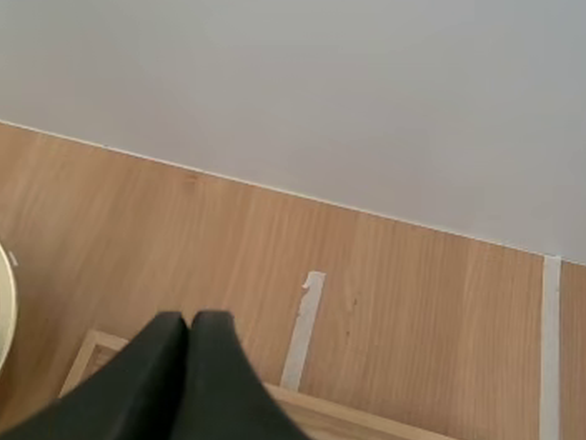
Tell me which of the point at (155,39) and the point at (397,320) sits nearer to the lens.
the point at (155,39)
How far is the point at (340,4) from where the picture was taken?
about 0.330 m
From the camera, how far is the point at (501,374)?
about 0.437 m
